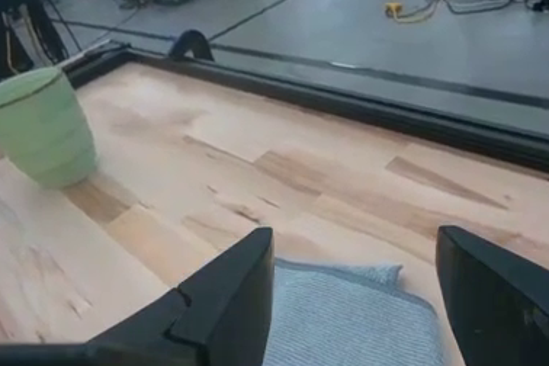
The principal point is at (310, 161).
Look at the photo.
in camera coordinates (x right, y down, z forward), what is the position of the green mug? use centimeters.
(-25.8, -4.1, 43.0)
